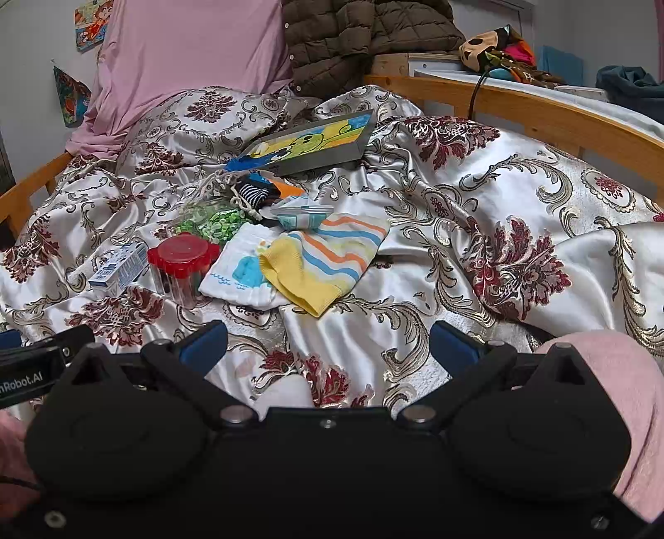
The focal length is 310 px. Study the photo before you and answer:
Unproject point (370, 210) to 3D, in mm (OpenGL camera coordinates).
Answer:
(63, 76, -523)

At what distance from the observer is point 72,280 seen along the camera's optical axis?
1.305 ft

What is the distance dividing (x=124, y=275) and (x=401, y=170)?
53.4 centimetres

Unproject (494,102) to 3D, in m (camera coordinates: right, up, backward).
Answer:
(0.313, 0.297, -0.490)

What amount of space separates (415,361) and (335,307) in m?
0.11

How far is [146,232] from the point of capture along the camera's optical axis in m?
0.52

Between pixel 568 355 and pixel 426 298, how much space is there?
0.27 meters

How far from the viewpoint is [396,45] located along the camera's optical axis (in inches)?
34.01

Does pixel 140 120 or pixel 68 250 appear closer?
pixel 68 250

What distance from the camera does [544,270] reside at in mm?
274

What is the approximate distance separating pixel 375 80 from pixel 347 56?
132 millimetres

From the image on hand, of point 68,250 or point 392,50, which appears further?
point 392,50

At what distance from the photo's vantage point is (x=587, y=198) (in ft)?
0.96

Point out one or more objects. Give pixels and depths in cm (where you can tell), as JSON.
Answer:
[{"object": "yellow striped sock", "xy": [328, 259], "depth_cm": 38.7}, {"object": "red-lidded clear jar", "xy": [182, 265]}, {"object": "small milk carton", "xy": [118, 271], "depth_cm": 40.3}, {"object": "green-patterned drawstring pouch", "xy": [212, 222], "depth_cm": 48.9}, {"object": "dark striped sock", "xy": [255, 193], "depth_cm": 50.7}, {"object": "grey tray", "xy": [328, 159], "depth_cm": 63.8}]

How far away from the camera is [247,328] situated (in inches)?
12.88

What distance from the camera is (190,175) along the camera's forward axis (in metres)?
0.84

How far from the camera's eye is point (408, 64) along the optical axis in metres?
0.77
